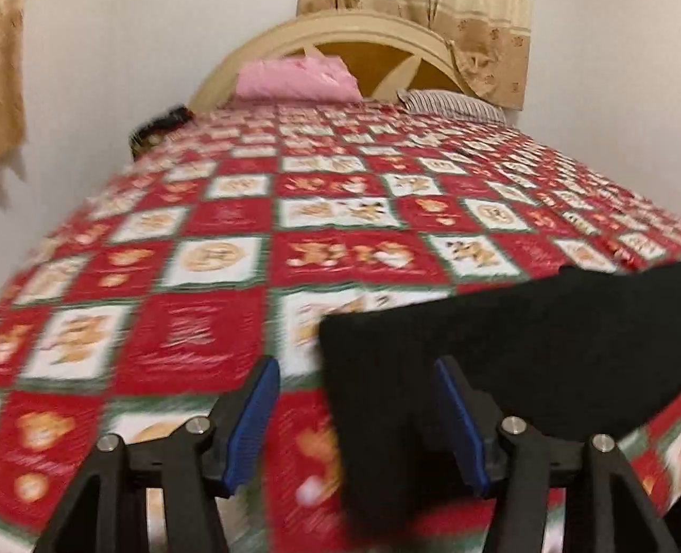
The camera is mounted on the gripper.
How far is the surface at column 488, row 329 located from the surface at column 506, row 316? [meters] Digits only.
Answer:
0.019
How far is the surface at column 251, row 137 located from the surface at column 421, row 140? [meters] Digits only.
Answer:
0.385
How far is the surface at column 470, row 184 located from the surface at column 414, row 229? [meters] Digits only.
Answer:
0.200
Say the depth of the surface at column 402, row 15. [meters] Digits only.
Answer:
1.264
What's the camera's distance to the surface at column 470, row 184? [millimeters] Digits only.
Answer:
445
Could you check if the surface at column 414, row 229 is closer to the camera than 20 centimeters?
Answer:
No.
